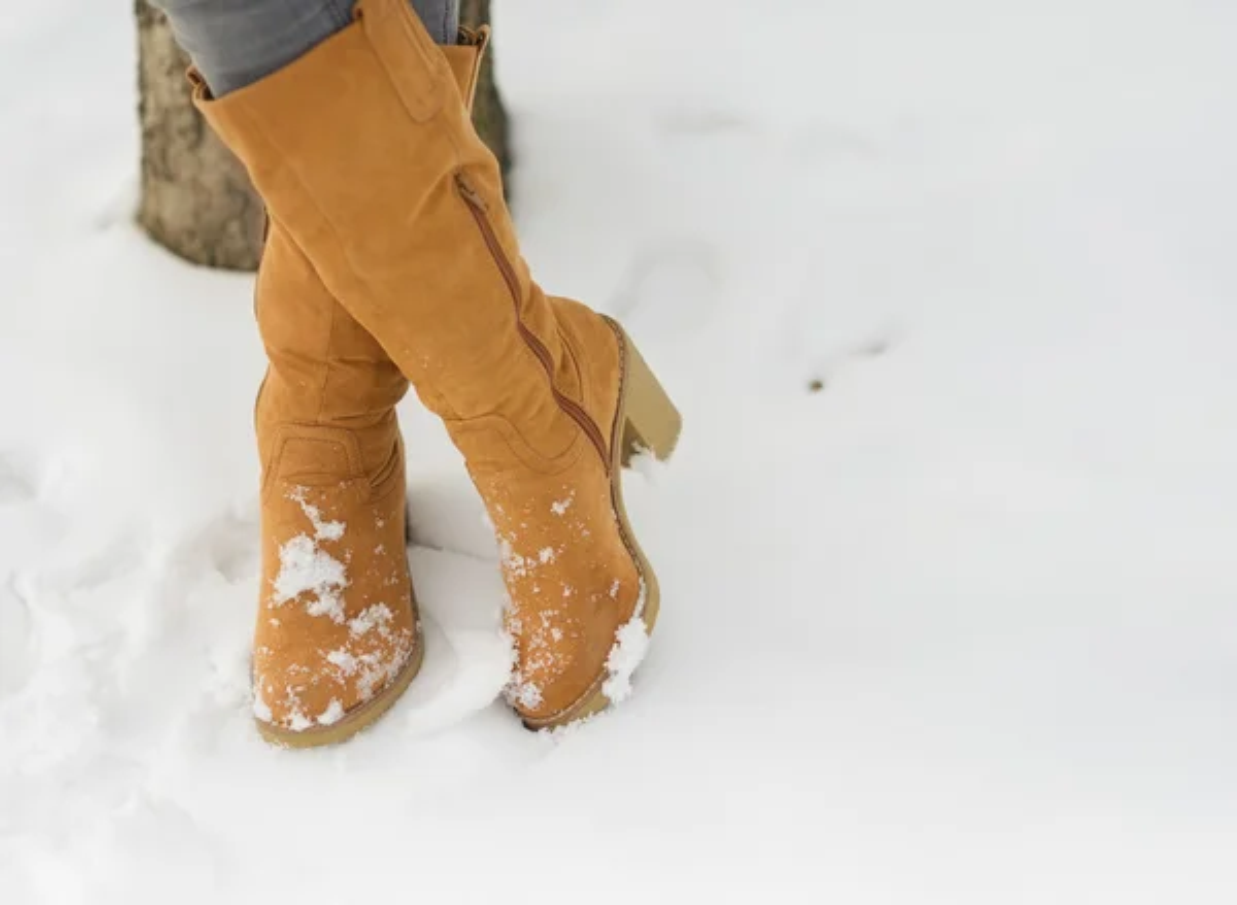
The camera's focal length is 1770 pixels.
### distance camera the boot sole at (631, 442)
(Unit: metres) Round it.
1.09

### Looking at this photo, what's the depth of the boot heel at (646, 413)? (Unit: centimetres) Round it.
105

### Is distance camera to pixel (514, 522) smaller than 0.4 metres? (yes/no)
no

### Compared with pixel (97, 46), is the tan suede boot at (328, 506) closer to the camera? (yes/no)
yes

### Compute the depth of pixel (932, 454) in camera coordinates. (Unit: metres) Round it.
1.09

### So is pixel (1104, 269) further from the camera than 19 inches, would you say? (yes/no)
yes

